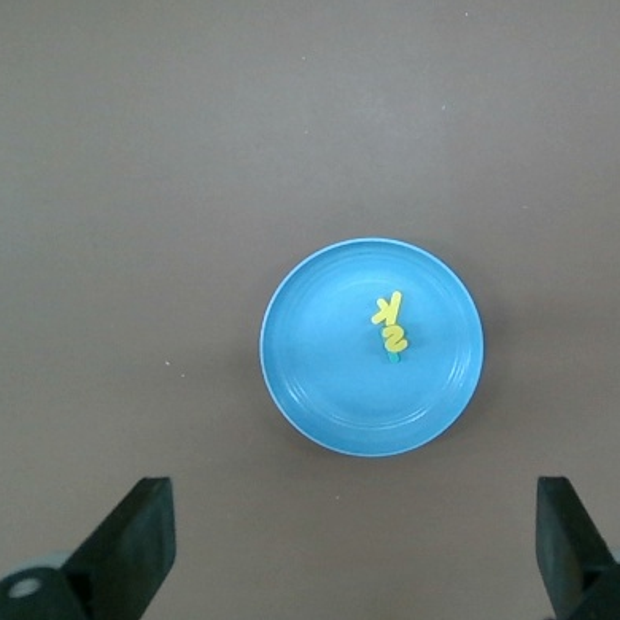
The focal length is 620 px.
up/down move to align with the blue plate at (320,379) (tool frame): 3.3 inches down.
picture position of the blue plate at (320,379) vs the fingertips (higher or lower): Higher.
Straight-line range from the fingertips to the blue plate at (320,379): 16.1 inches.
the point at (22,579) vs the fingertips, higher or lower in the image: Lower.
